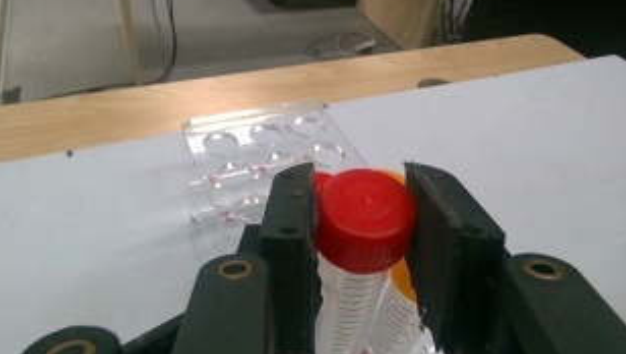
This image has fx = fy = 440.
### In this picture, how far from the camera is the red cap at (x=366, y=218), in mm? No need to be exact.
99 millimeters

### Out of the surface at (x=360, y=163) and the surface at (x=419, y=106), which one is the farther away?
the surface at (x=419, y=106)

### What distance is the surface at (x=135, y=106) from the camera at, in mm? No need to be exact.
385 millimeters

